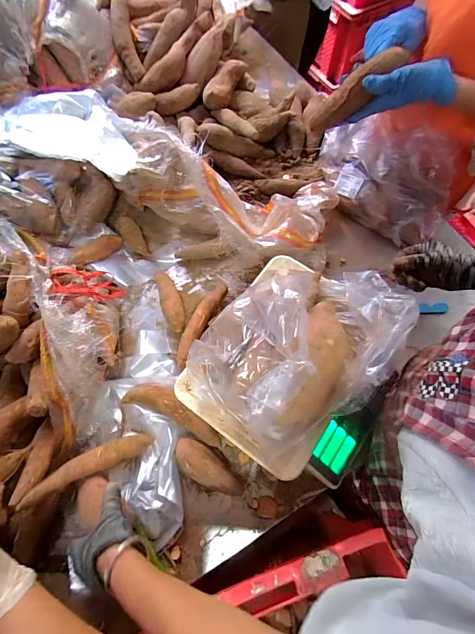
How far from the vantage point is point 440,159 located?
0.577 metres

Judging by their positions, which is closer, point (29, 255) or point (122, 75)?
point (29, 255)

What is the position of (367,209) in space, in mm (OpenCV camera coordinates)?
(268, -221, 649)

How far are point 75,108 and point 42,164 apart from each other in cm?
12.3

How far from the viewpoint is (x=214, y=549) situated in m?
0.489

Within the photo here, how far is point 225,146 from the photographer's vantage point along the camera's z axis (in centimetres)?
71.8

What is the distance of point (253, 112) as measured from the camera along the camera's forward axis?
785 mm

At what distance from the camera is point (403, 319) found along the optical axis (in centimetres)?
39.1

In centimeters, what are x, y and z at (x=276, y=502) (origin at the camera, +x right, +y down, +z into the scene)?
(6.3, 29.8, 50.6)

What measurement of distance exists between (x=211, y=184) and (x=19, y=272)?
1.186 feet

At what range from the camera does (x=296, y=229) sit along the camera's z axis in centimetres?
57.9

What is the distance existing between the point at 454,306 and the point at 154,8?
0.966 meters

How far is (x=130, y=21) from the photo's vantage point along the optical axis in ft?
2.444

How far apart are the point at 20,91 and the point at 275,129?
535 millimetres

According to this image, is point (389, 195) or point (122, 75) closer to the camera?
point (389, 195)

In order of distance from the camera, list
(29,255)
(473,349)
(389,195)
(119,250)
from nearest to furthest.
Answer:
(473,349), (29,255), (389,195), (119,250)

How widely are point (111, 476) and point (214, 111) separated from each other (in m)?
0.799

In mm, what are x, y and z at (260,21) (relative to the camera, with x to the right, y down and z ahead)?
(69, -881, 940)

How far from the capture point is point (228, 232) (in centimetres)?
57.7

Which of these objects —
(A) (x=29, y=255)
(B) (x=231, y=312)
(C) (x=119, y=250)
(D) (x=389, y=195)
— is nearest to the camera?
(B) (x=231, y=312)

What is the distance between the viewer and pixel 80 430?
1.706 feet

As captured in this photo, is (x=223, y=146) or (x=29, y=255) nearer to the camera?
(x=29, y=255)

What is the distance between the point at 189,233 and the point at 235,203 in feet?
0.444
